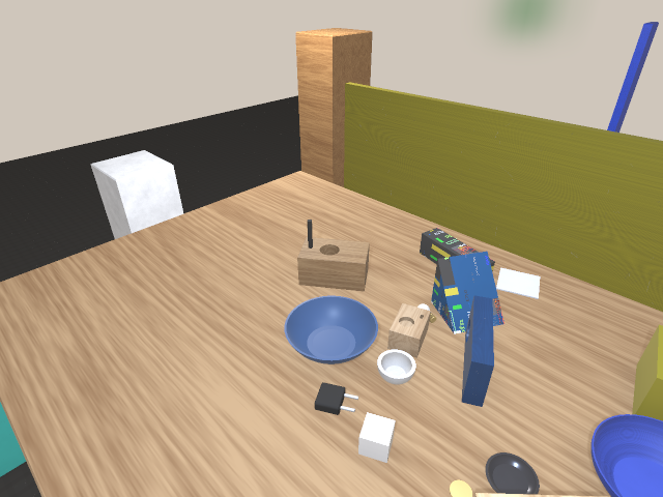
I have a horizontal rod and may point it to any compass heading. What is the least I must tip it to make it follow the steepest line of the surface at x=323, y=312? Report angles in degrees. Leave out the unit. 49
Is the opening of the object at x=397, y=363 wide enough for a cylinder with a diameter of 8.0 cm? no
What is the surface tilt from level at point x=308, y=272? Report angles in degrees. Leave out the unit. 90
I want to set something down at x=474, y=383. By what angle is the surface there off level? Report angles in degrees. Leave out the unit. 90
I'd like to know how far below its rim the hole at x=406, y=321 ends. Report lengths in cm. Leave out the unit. 0.7
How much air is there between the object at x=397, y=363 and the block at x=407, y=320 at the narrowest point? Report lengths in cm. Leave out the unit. 1.6
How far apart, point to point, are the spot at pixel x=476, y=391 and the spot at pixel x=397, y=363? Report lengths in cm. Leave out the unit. 10.9
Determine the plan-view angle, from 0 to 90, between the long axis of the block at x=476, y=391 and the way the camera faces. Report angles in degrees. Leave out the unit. 17
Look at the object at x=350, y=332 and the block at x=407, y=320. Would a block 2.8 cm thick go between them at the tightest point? no
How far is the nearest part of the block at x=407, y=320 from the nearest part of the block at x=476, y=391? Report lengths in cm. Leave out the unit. 5.5
